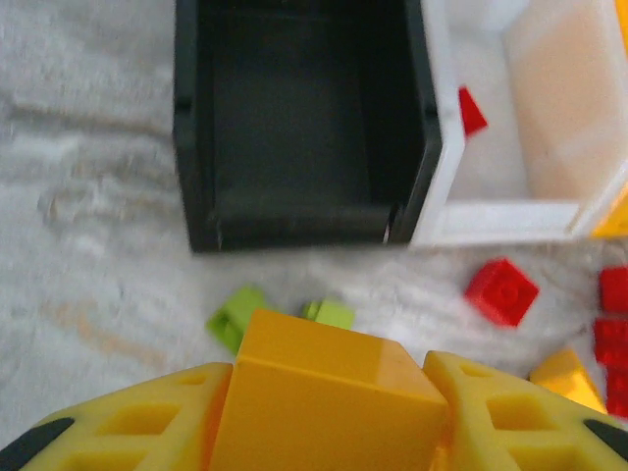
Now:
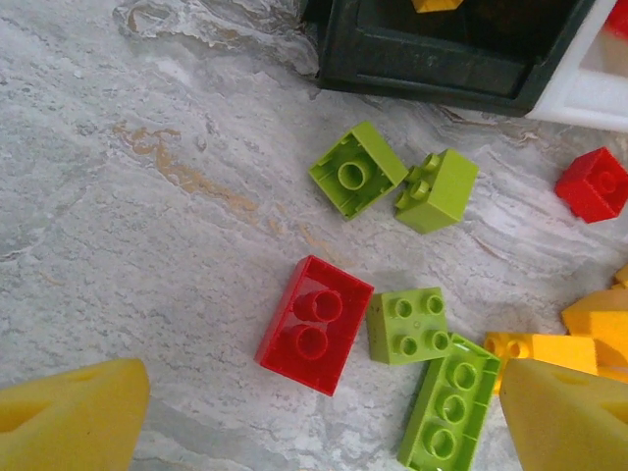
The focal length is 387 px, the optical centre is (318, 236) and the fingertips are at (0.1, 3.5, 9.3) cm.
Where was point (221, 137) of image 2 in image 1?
[132, 300]
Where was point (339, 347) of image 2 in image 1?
out of view
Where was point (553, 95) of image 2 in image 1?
[428, 227]
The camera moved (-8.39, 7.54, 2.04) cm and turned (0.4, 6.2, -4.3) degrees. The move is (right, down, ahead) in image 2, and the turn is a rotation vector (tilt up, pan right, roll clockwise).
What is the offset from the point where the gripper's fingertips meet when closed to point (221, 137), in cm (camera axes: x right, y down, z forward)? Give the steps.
Same point in image 1: (132, 300)
Lens distortion: small
Without the rotation = (132, 300) rotated by (-0.4, -6.2, 4.3) degrees = (72, 290)
Shift in y = 290 − 137 = 153 px
Pixels from centre = 290 − 236 = 54 px
Depth = (focal length × move down − pixels from centre × move ahead) / shift = (387 × 7.54 − 54 × 2.04) / 153 = (2917.98 − 110.16) / 153 = 2807.82 / 153 = 18.4 cm
Right of the camera = (x − centre x) × depth / focal length = (221 − 318) × 18.4 / 387 = -4.6 cm
Down from the camera = (y − centre y) × depth / focal length = (137 − 236) × 18.4 / 387 = -4.7 cm
Offset = (right, down, depth) − fingertips = (-4.6, -4.7, 18.4) − (0.1, 3.5, 9.3) = (-4.7, -8.2, 9.1) cm
Would the fingertips close on that exact spot? no
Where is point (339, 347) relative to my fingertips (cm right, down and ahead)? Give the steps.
Same point in image 1: out of view, so can't triangulate
Estimated depth ≈ 15.8 cm
Right of the camera = (x − centre x) × depth / focal length = (339 − 318) × 15.8 / 387 = 0.9 cm
Down from the camera = (y − centre y) × depth / focal length = (347 − 236) × 15.8 / 387 = 4.5 cm
Offset = (right, down, depth) − fingertips = (0.9, 4.5, 15.8) − (0.1, 3.5, 9.3) = (0.8, 1.0, 6.5) cm
Would the fingertips close on that exact spot? no
